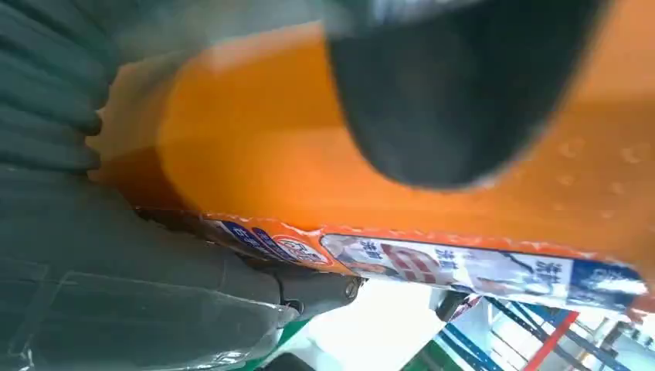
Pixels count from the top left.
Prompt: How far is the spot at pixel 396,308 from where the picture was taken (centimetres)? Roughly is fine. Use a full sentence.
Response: From where the picture was taken, the spot at pixel 396,308 is about 88 centimetres away.

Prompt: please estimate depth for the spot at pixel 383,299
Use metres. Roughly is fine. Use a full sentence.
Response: The range from the camera to the spot at pixel 383,299 is 0.82 metres.

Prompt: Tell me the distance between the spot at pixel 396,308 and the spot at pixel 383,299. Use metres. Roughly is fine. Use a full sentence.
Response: The distance separating the spot at pixel 396,308 and the spot at pixel 383,299 is roughly 0.09 metres.

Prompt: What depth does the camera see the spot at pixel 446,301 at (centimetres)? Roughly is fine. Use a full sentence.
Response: Measured from the camera, the spot at pixel 446,301 is 102 centimetres away.

